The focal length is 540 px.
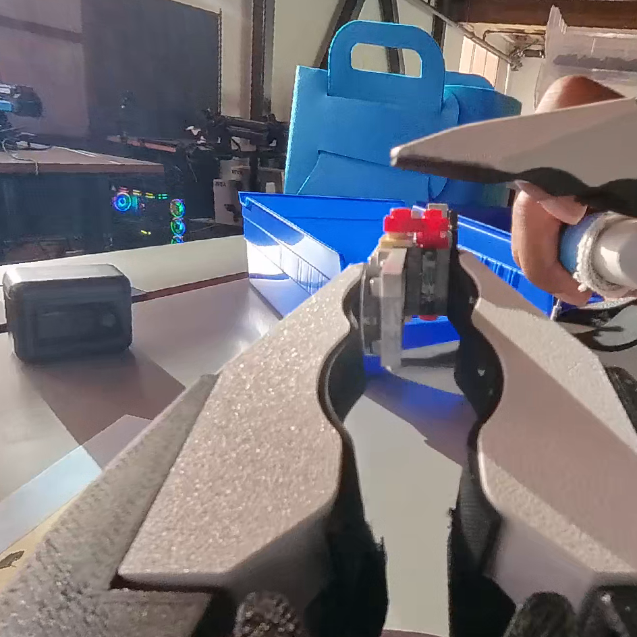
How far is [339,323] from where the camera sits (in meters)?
0.11

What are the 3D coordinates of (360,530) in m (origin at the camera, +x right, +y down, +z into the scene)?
(0.023, 0.103, 0.264)

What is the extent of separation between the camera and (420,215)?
0.13 m

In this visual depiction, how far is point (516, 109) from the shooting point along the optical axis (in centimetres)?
78.5

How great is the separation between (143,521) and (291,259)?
428 mm

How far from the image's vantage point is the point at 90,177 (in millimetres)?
3322

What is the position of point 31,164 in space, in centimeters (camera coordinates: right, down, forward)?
(-95.0, -52.9, 206.1)

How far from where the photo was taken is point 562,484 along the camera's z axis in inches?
2.73

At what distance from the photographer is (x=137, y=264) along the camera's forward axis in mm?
699

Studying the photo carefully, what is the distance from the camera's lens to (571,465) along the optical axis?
72mm

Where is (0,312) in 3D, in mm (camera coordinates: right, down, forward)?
(-262, -5, 516)

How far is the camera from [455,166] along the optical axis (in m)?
0.13

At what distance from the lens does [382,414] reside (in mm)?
382
